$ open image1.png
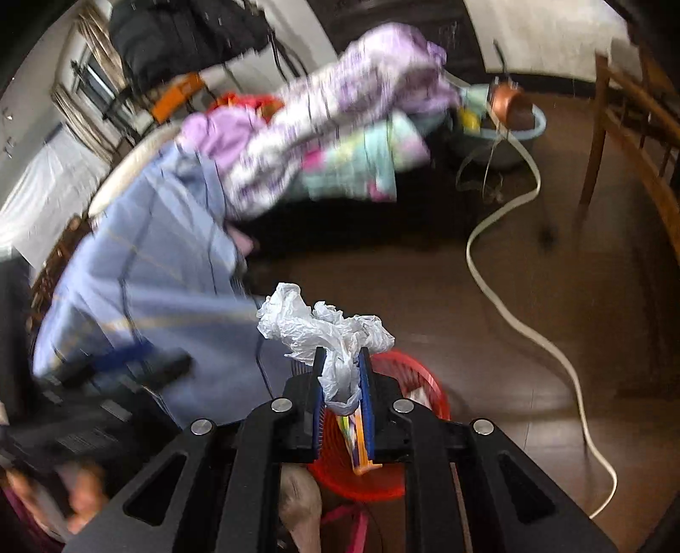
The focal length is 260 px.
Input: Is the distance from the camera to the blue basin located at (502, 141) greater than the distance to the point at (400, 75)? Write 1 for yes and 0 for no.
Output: 1
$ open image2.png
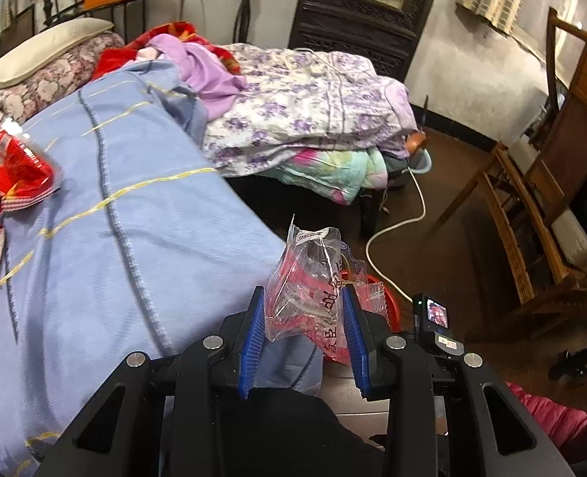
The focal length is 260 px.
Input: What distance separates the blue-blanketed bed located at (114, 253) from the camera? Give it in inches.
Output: Roughly 6.3 inches
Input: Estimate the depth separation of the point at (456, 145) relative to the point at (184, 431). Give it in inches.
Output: Roughly 55.1 inches
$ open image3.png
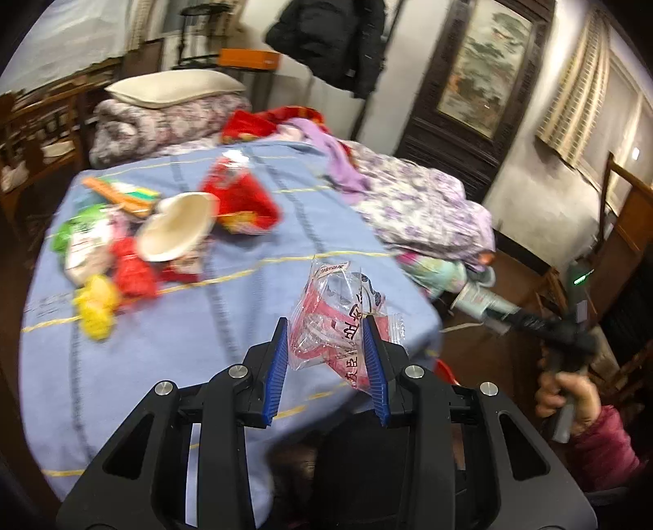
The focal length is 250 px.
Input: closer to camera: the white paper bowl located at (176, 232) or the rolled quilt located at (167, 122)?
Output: The white paper bowl
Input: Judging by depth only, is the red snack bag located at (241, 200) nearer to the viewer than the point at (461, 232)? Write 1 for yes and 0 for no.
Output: 1
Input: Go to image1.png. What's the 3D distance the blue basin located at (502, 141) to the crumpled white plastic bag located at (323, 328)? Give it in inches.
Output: Roughly 27.3 inches
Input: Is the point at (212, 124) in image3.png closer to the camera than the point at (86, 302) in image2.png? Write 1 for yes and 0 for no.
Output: 0
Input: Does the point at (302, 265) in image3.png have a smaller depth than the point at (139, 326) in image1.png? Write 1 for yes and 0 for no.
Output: 0
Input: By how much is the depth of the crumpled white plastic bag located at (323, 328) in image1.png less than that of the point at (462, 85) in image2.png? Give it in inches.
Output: 41.6 inches
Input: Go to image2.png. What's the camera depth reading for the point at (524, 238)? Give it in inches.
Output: Roughly 22.4 inches
